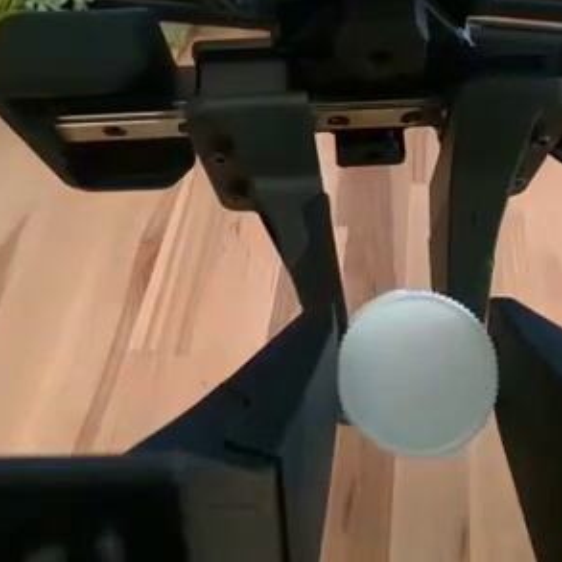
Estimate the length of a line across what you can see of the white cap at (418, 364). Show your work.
Physical span ≈ 2.5 cm
Edges: (418, 292), (418, 455)
Span in the image = 455 - 292 = 163 px
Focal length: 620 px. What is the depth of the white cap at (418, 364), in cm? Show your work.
Depth = focal length * physical span / span in the image = 620 * 2.5 / 163 = 9.5 cm
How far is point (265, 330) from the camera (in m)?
0.408
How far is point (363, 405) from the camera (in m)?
0.096
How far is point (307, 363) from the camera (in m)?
0.080
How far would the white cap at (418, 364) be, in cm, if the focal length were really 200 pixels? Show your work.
Depth = focal length * physical span / span in the image = 200 * 2.5 / 163 = 3.1 cm
